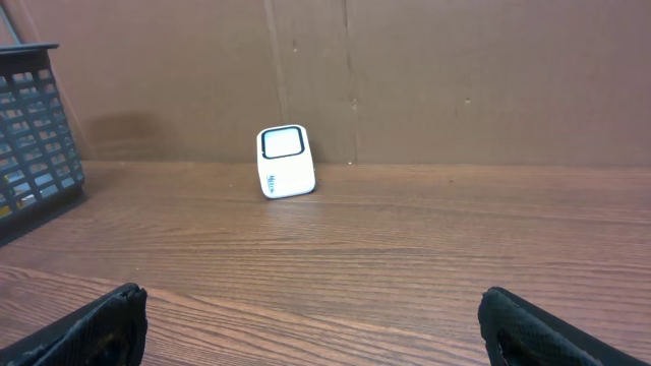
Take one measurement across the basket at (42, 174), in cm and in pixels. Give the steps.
Physical span ≈ 27.4 cm
Edges: (42, 44), (42, 210)
Apparent span = 210 - 44 = 166 px
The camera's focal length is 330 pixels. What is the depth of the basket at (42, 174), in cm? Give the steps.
Depth = focal length × physical span / apparent span = 330 × 27.4 / 166 = 54.5 cm
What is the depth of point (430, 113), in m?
0.56
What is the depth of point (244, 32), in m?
0.61
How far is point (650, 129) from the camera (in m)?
0.48
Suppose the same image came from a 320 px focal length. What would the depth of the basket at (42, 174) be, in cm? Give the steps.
Depth = focal length × physical span / apparent span = 320 × 27.4 / 166 = 52.8 cm
